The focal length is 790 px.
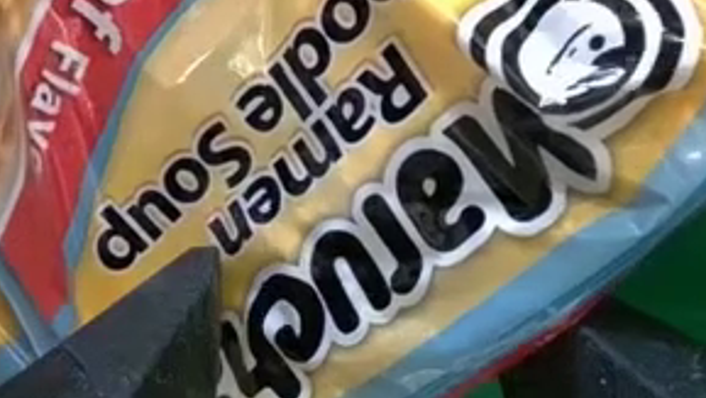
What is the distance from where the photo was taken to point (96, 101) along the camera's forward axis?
0.111m

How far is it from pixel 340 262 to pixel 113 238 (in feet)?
0.123

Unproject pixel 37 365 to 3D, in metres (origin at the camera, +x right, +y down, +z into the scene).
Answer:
(-0.028, 0.015, 0.070)

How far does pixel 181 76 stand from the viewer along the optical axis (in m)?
0.105

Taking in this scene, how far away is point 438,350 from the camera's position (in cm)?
8.8

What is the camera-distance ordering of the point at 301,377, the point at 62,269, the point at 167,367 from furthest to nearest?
the point at 62,269 > the point at 301,377 > the point at 167,367

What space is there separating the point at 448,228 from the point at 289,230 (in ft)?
0.067

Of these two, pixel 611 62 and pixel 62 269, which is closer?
pixel 611 62

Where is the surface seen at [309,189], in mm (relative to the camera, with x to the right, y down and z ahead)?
(-5, -1, 96)

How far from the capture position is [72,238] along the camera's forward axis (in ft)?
0.378

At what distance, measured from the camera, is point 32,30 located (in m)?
0.114

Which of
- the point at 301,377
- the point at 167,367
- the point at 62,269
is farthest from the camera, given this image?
the point at 62,269

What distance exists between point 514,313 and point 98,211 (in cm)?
6.0

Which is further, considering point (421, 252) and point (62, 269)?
point (62, 269)

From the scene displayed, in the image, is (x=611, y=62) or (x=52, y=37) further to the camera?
(x=52, y=37)

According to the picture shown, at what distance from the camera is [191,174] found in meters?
0.105

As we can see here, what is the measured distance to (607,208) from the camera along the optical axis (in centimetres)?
8.2

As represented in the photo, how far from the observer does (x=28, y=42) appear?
0.114 metres

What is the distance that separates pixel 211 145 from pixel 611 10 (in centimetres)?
5.2

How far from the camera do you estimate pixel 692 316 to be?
11.9cm

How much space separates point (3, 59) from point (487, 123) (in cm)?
7.6

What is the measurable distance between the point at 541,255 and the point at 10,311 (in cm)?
10.2

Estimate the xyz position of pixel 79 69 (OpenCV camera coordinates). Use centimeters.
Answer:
(-3.9, -1.9, 11.1)
